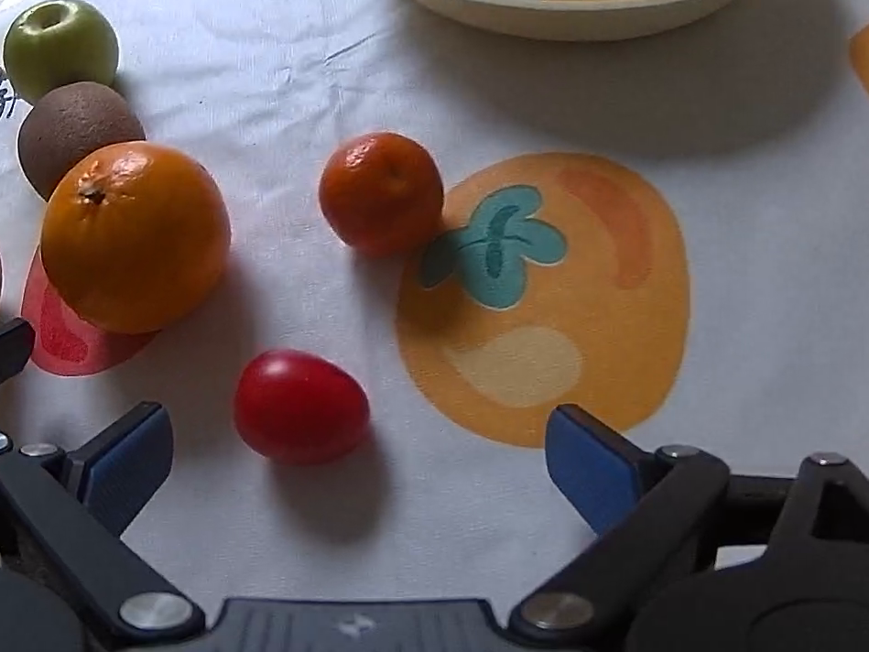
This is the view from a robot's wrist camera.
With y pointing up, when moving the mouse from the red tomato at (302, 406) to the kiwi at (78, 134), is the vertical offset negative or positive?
positive
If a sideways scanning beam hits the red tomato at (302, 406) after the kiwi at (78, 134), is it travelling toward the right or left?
right
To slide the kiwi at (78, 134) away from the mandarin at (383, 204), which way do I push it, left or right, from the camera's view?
left
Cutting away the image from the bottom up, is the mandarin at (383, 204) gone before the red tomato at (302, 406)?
no
